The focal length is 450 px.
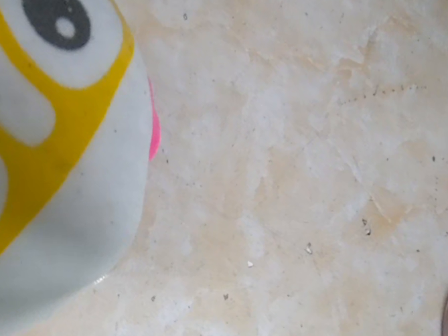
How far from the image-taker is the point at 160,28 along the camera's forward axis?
0.241 metres

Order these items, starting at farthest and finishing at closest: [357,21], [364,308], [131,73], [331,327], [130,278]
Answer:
[357,21]
[364,308]
[331,327]
[130,278]
[131,73]

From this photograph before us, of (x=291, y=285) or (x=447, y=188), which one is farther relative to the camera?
(x=447, y=188)

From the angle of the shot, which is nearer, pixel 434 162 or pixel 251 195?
pixel 251 195

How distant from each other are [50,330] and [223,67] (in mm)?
159

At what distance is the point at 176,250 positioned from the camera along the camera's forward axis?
0.223 metres

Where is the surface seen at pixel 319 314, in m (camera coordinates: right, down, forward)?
(0.054, 0.082, 0.278)

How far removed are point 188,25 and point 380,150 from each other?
157 millimetres

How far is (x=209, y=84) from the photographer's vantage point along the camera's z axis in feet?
0.836

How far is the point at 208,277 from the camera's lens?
232 millimetres

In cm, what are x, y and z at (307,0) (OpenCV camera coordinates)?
(4.4, -9.0, 31.5)

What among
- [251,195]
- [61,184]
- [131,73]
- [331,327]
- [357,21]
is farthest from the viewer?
[357,21]

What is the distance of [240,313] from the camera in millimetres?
242

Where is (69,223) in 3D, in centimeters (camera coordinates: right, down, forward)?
(-4.0, 1.3, 11.1)

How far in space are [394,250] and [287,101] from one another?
122 millimetres

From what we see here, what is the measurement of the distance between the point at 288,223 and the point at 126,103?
0.536 ft

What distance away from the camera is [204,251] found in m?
0.233

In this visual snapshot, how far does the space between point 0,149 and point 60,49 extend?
0.030 m

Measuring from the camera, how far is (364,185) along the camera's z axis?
0.322 m

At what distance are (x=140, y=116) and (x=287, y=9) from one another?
185 millimetres

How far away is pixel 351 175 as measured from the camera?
316mm

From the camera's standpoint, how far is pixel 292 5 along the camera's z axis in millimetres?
305

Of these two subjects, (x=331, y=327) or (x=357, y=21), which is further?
(x=357, y=21)
